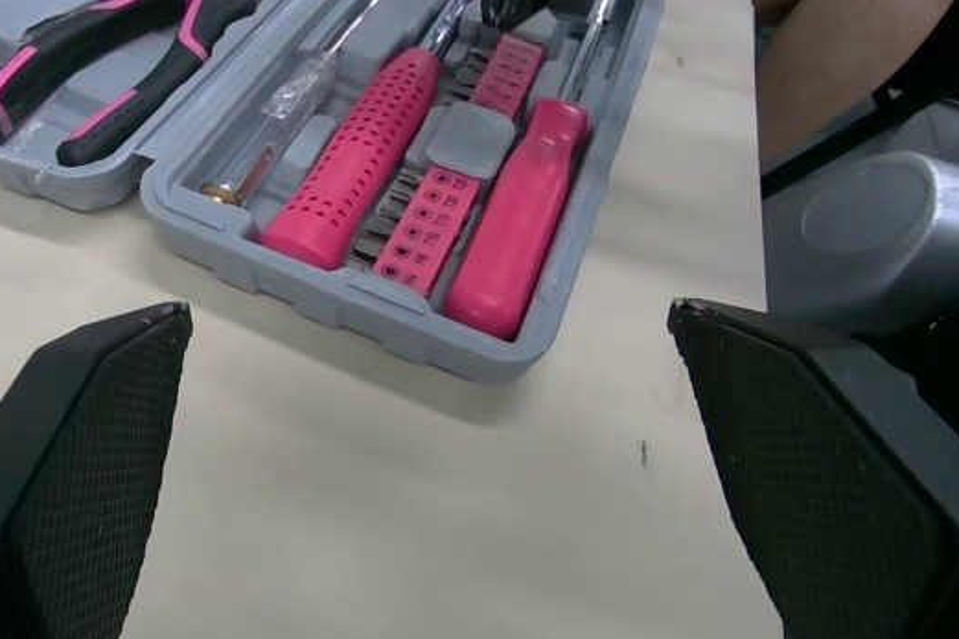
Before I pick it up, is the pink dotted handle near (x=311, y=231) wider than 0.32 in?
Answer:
Yes
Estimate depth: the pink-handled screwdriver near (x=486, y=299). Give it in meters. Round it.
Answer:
It's roughly 0.18 m from the lens.
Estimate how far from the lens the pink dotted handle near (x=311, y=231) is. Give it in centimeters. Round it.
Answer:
It's 19 cm away.
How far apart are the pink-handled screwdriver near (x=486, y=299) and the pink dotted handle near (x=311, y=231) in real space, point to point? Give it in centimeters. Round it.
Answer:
Estimated: 5 cm.
